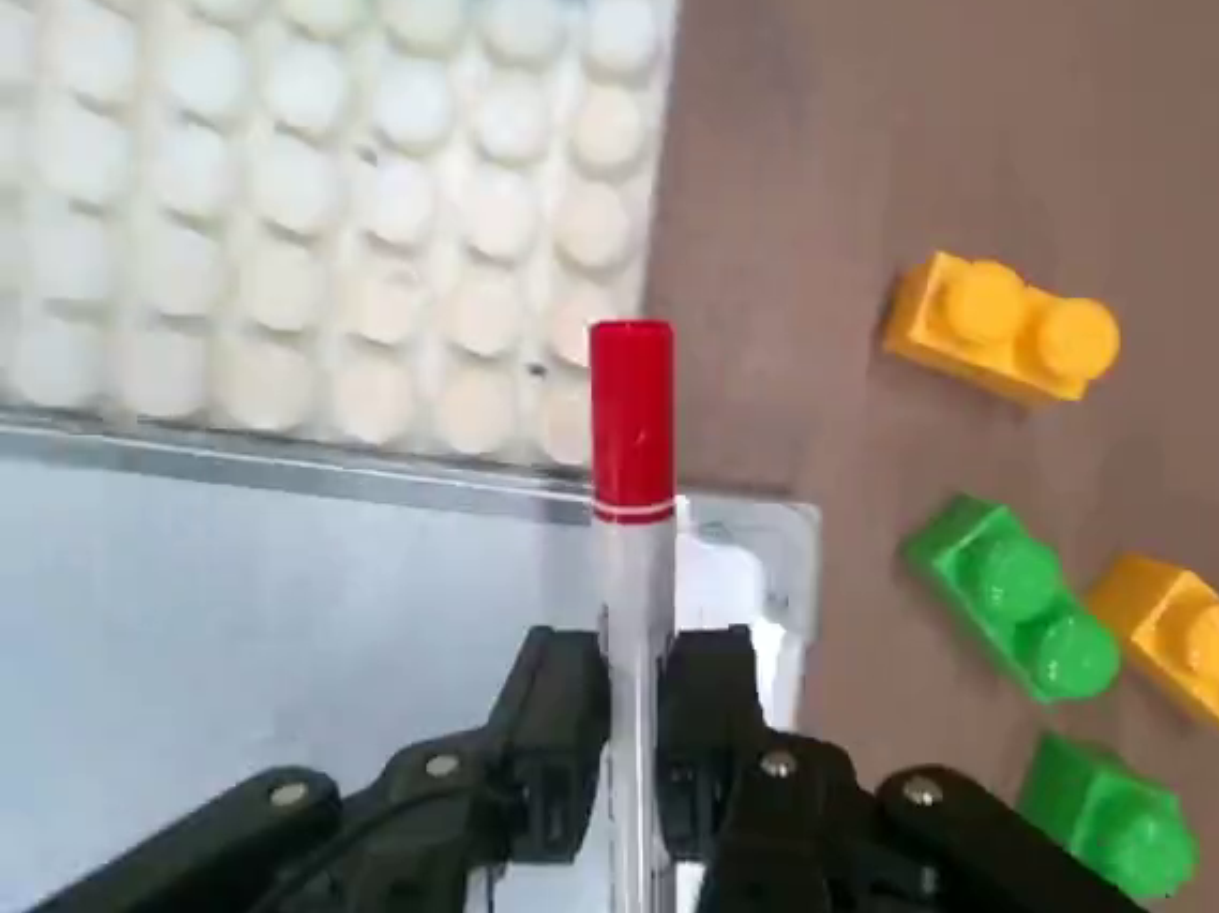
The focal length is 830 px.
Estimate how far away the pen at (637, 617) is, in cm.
14.0
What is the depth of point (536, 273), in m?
0.27
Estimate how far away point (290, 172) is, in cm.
25.2
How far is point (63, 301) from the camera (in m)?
0.25
